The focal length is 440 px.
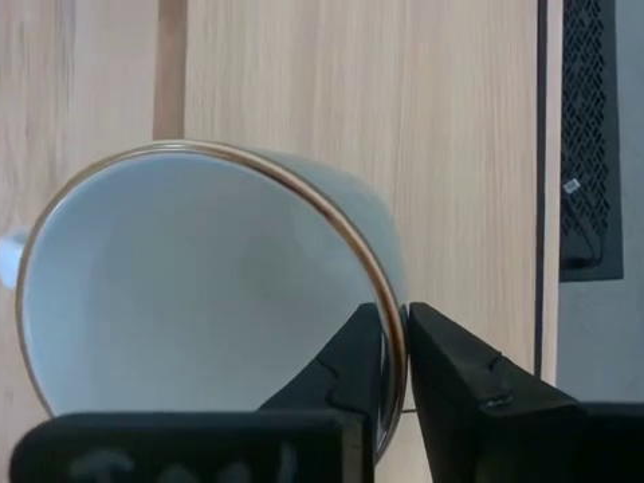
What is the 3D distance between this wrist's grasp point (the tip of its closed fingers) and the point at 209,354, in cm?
6.1

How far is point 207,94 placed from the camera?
22.8cm

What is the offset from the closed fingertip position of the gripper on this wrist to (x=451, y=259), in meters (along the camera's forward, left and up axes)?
(0.150, -0.061, 0.008)

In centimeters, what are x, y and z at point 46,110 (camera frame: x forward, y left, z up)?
(25.4, 15.5, 7.4)

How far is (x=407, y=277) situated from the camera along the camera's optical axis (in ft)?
0.83

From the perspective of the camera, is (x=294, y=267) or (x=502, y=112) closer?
(x=294, y=267)

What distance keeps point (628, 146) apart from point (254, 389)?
1.54 m

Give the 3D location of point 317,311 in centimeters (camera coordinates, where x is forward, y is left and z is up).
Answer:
(12.8, 0.1, -2.1)

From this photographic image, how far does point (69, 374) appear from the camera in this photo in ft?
0.43

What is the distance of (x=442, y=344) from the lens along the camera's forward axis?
78mm

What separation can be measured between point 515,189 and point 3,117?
0.990 ft

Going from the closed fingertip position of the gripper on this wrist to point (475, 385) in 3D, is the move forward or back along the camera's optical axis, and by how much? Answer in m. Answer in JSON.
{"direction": "back", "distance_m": 0.046}

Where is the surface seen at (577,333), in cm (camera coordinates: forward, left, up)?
(124.8, -76.9, -27.6)

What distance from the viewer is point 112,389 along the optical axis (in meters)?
0.13

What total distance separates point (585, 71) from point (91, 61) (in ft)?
2.13

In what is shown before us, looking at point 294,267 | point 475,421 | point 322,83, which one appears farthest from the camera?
point 322,83

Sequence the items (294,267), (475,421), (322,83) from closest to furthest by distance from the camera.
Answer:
(475,421)
(294,267)
(322,83)

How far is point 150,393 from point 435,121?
20.8 centimetres

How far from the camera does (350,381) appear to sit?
66mm

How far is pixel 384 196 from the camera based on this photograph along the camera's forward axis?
25.1 centimetres

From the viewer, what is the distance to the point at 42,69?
0.25 metres

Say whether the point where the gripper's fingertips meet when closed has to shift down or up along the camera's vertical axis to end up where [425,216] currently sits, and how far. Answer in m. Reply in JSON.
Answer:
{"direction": "up", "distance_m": 0.034}

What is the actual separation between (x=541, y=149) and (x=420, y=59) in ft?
0.33

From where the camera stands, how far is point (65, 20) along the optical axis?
0.840 ft

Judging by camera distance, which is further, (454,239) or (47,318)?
(454,239)

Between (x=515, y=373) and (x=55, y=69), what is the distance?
288mm

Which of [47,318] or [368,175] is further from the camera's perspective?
[368,175]
